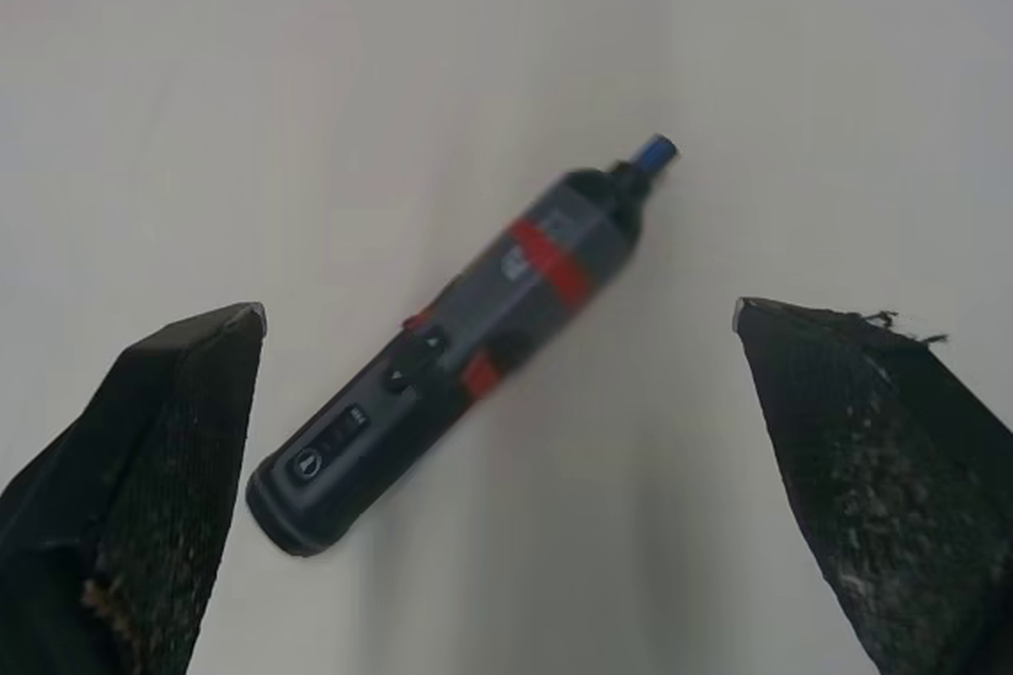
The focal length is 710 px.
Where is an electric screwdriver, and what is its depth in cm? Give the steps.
Pixel: (521, 292)
Edges: (265, 530), (672, 146)
Size in the image = √((672 - 265)² + (530 - 146)²) = 560 px
Physical size ≈ 17.4 cm
Distance = focal length · physical size / size in the image = 710 · 17.4 / 560 = 22.1 cm
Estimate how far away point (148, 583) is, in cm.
6.5
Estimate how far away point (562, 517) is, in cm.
20.9
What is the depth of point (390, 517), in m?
0.224
